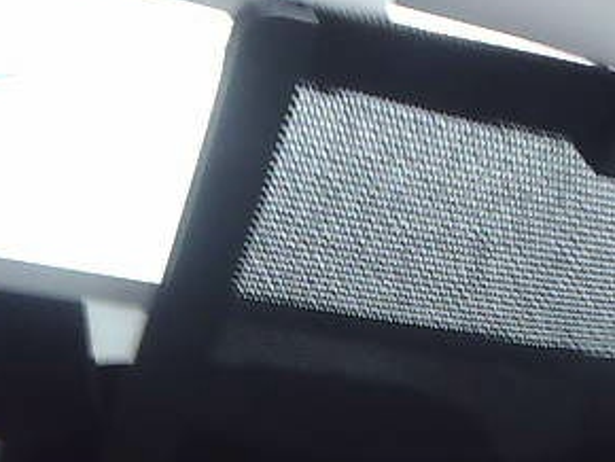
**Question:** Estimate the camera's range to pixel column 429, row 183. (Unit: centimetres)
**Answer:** Around 45.4 centimetres.

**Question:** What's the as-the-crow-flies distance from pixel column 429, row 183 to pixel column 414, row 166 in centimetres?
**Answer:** Around 1.4 centimetres.

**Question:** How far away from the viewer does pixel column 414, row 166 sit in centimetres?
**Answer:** Around 44.6 centimetres.

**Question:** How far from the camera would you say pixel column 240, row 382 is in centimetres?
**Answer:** Around 53.2 centimetres.

